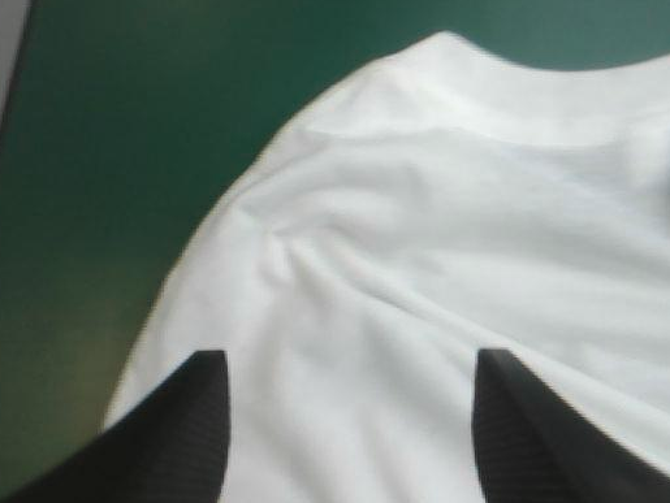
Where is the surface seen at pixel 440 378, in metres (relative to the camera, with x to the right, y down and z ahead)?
(0.038, 0.045, 0.230)

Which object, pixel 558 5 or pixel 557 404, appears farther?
pixel 558 5

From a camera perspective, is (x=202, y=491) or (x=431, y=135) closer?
(x=202, y=491)

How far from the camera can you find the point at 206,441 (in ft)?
0.34

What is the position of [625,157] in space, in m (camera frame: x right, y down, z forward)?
(0.104, -0.034, 0.230)

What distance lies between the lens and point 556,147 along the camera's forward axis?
0.23 meters

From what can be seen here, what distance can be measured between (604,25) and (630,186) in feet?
0.23

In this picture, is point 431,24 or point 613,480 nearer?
point 613,480

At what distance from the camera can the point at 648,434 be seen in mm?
223

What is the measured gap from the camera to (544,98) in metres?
0.24

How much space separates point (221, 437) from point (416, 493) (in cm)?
13.3

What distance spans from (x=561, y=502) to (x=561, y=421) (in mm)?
14

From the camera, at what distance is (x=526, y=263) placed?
0.762 feet

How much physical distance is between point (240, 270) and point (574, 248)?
0.13m

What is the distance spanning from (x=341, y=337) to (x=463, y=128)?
93 mm

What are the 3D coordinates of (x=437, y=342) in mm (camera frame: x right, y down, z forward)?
(37, 33, 231)

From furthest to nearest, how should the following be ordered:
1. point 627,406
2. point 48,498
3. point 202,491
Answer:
point 627,406 > point 202,491 > point 48,498

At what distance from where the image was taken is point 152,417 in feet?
0.30

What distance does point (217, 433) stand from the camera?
0.11 meters

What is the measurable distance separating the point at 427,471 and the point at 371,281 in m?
0.07

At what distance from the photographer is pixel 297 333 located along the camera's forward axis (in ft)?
0.82

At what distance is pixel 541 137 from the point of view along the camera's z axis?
0.24 m

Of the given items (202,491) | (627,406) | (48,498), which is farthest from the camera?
(627,406)
